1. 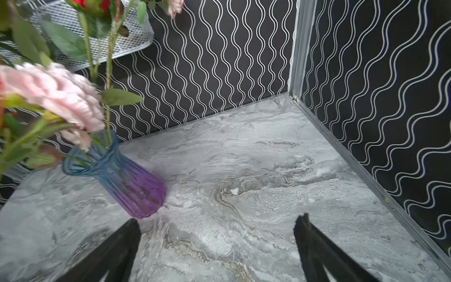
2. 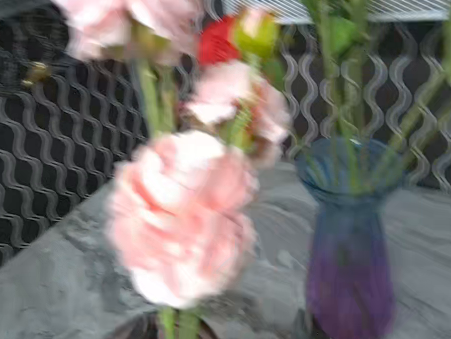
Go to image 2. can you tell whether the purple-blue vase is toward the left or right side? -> right
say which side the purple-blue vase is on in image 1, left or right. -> left
